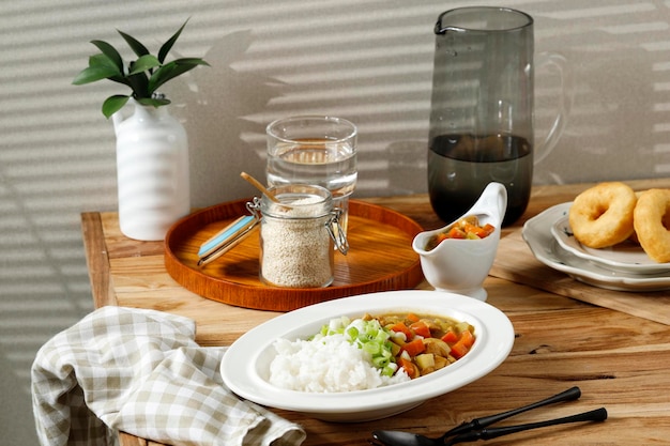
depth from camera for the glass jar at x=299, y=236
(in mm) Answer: 1484 millimetres
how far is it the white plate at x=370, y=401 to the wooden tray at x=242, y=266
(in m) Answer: 0.374 metres
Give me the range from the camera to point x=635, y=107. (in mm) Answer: 1845 millimetres
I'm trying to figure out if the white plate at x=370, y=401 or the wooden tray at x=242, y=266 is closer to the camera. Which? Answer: the white plate
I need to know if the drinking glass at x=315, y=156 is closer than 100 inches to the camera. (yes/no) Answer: yes
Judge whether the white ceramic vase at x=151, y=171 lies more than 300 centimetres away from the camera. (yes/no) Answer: no
